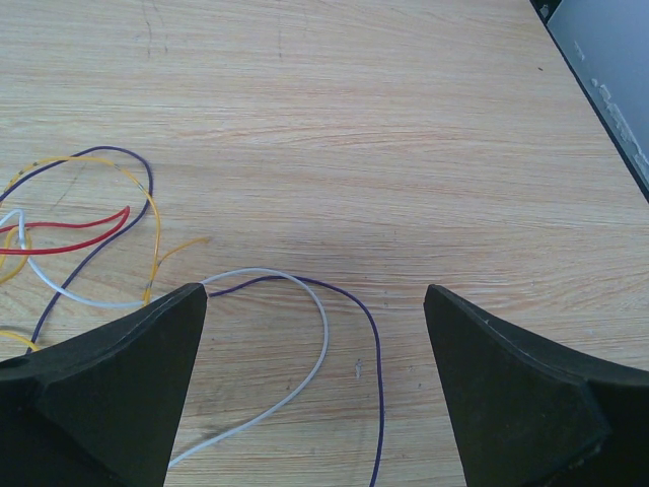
Question: Estimate how far from the lens the surface at (101, 275) is.
1: 5.5 cm
2: 21.0 cm
3: 10.7 cm
4: 41.3 cm
Answer: 2

Question: Estimate how far from the lens the surface at (490, 155) is.
1: 13.6 cm
2: 64.5 cm
3: 29.6 cm
Answer: 3

Question: Estimate how far from the lens the surface at (40, 298) is.
1: 30.5 cm
2: 20.0 cm
Answer: 2

Question: Estimate how far from the lens the surface at (184, 147) is.
1: 9.2 cm
2: 15.4 cm
3: 26.1 cm
Answer: 3

Question: Estimate how far from the lens the surface at (630, 107) is.
1: 39.1 cm
2: 77.7 cm
Answer: 1

Question: Estimate how far from the lens the surface at (209, 367) is.
1: 10.8 cm
2: 19.5 cm
Answer: 2

